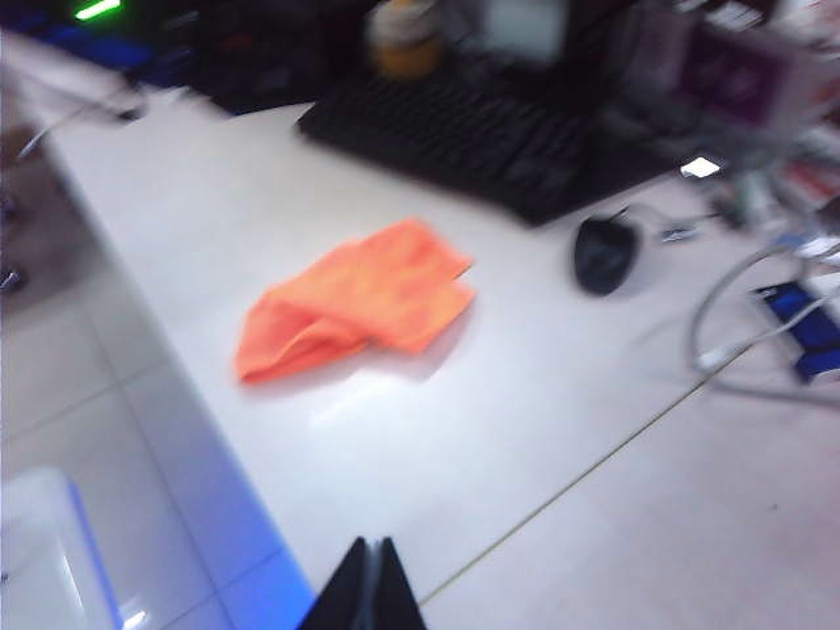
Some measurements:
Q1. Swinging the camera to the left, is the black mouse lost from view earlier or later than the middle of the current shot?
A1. earlier

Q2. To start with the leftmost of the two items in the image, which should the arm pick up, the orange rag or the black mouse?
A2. the orange rag

